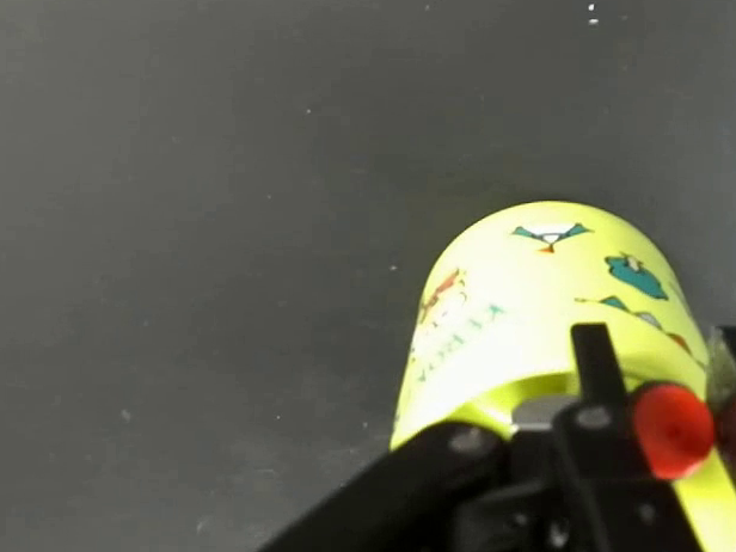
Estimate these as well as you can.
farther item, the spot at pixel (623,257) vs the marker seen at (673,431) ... The spot at pixel (623,257).
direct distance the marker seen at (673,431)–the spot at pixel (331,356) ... 161mm.
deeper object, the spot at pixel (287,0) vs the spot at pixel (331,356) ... The spot at pixel (331,356).
